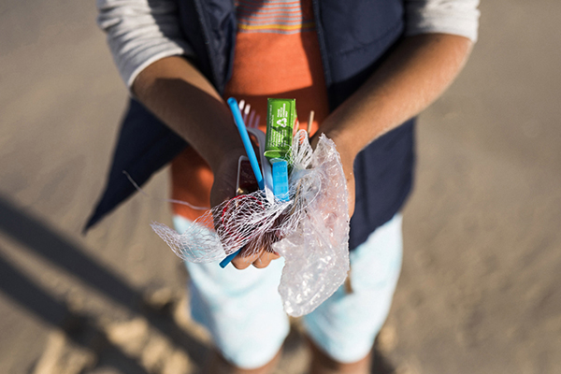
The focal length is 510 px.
Q: Order the light blue shorts and the bundle of rubbish by distance to the camera: which is closest?
A: the bundle of rubbish
Q: How wide should I open the fingers to get around the bundle of rubbish, in cm?
A: 22.1cm
